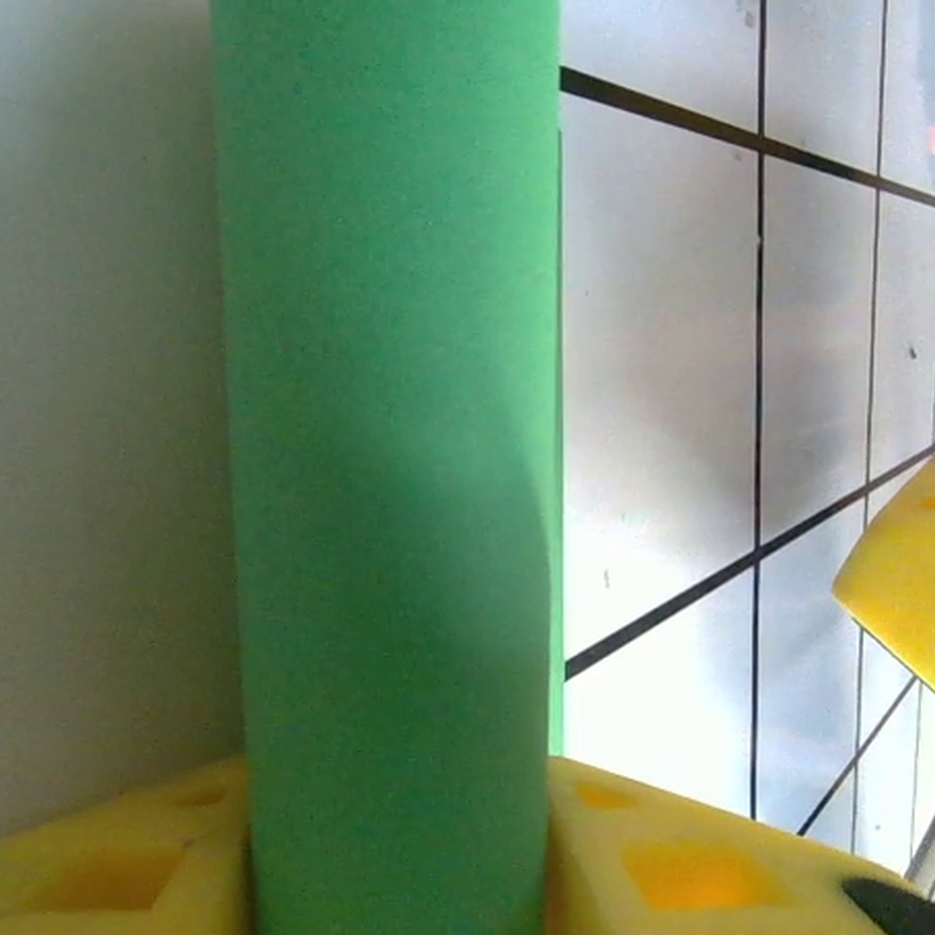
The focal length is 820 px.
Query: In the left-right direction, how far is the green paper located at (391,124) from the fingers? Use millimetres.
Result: left 1 mm
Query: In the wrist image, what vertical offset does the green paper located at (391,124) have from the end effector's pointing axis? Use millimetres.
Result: up 71 mm
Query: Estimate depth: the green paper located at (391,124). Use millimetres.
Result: approx. 55 mm
